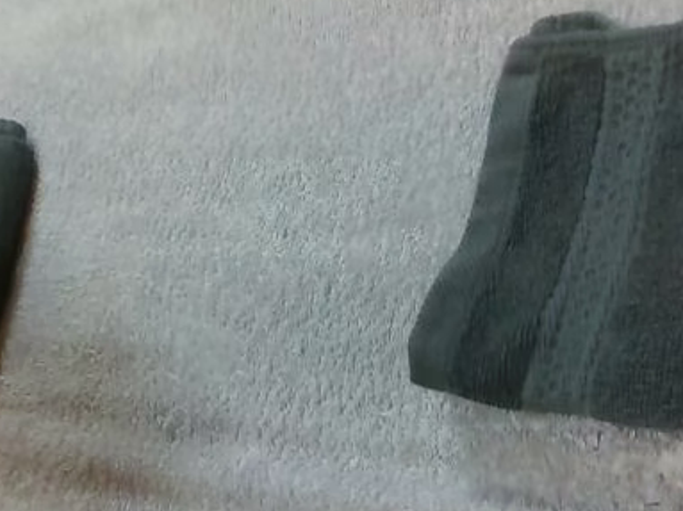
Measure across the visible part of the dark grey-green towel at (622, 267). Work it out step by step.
True span ≈ 14.0 cm
Endpoints: (599, 417), (661, 26)
Span in the image = sqrt((661 - 599)^2 + (417 - 26)^2) = 396 px
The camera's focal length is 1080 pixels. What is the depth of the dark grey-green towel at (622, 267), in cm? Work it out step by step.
Depth = focal length * true span / span in the image = 1080 * 14.0 / 396 = 38.2 cm
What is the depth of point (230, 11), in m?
0.540
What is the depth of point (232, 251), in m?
0.496
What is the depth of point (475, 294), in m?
0.407
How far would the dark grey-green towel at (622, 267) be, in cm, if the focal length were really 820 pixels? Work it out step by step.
Depth = focal length * true span / span in the image = 820 * 14.0 / 396 = 29.0 cm
